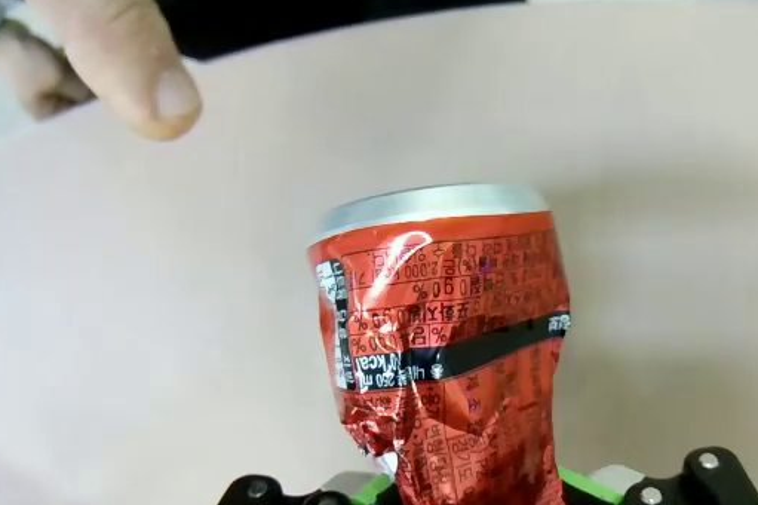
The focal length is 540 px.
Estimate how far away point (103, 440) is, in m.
0.225
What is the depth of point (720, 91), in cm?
14.4
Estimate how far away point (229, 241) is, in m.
0.194
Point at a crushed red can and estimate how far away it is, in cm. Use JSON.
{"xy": [447, 300], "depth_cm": 9.5}
